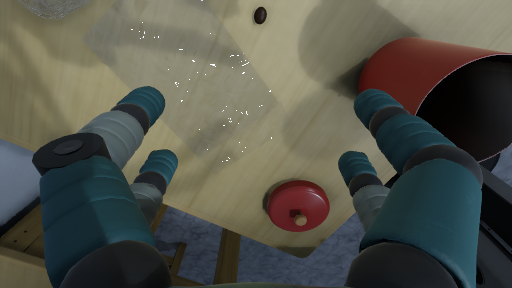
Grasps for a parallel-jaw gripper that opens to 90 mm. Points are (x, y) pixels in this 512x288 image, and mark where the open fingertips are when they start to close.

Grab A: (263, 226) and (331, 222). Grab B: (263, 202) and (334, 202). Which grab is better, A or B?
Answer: B

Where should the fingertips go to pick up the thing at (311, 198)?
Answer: [[263, 212], [334, 201]]

